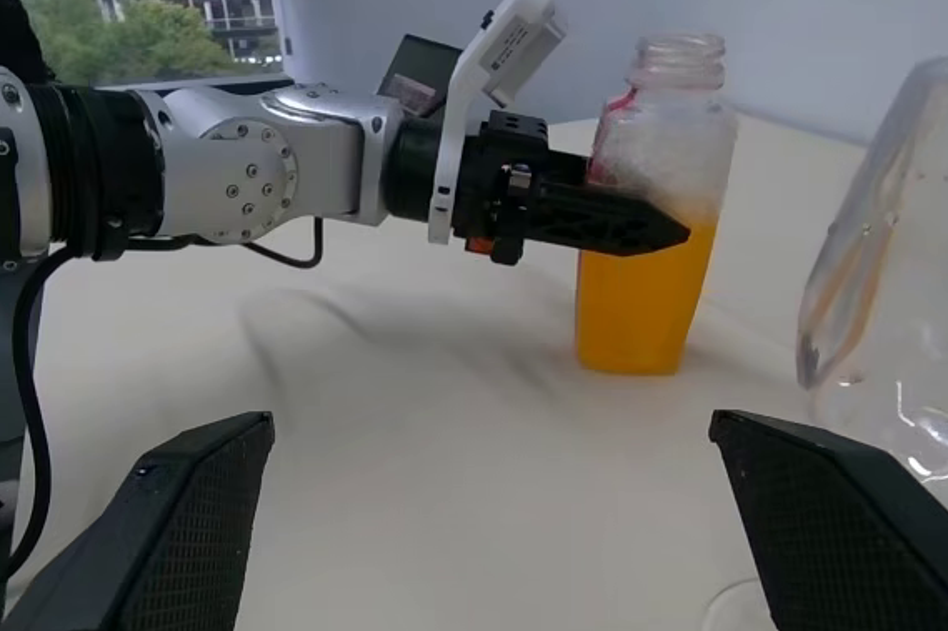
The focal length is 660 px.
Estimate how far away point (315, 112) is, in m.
0.297
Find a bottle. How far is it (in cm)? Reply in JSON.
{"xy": [665, 137], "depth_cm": 28.5}
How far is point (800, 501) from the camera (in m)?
0.080
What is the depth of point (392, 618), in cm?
21.8
